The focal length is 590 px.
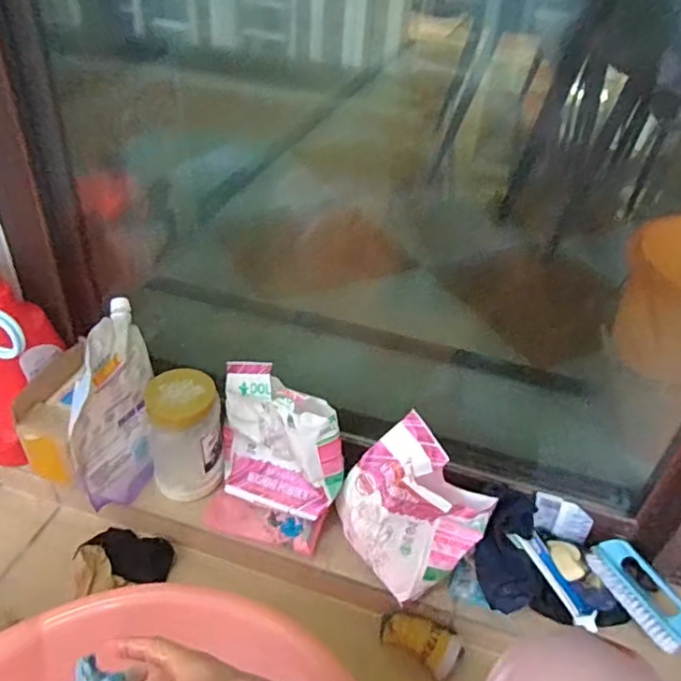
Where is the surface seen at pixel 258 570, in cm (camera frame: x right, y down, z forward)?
(-11.7, 32.9, 84.4)

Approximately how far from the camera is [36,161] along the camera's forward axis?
2.505 ft

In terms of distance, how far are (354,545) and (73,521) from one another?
431 mm

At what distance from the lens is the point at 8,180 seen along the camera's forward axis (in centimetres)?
78.3

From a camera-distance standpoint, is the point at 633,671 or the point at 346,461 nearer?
the point at 633,671

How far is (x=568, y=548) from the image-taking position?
773 millimetres

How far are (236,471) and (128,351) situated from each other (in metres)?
0.233

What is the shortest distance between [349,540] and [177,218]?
2.754 ft

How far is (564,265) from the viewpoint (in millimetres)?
1281

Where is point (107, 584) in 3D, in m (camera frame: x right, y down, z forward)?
(-0.316, 0.330, 0.797)

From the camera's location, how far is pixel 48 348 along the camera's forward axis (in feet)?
2.806

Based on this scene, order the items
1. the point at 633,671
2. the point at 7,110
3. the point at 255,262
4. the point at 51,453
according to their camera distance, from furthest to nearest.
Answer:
1. the point at 255,262
2. the point at 51,453
3. the point at 7,110
4. the point at 633,671

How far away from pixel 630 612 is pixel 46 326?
0.870 meters

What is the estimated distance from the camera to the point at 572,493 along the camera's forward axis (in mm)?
789

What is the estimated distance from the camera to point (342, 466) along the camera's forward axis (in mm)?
783

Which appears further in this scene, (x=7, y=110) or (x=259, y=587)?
(x=259, y=587)

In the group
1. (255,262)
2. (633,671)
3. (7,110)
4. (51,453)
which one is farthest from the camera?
(255,262)

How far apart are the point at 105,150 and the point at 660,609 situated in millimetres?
1114

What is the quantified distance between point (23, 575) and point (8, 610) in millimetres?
45

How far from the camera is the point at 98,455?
790mm

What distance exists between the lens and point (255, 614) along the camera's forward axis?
62.7 cm

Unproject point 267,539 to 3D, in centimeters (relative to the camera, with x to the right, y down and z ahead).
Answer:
(-10.0, 27.1, 80.3)

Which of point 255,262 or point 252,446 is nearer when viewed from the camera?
point 252,446
